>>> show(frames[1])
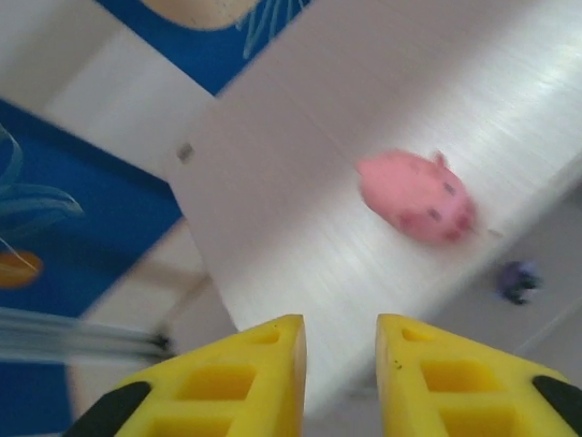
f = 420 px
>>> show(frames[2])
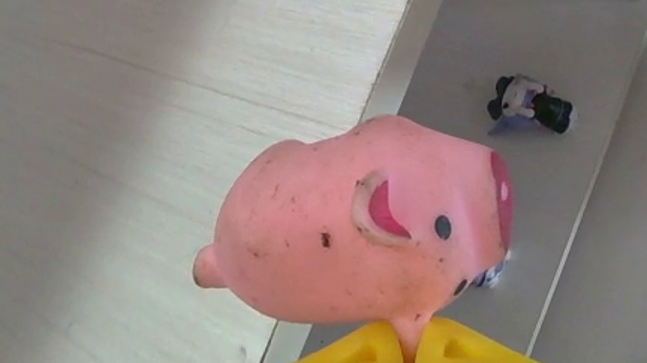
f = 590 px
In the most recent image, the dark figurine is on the right.
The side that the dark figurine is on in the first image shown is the right.
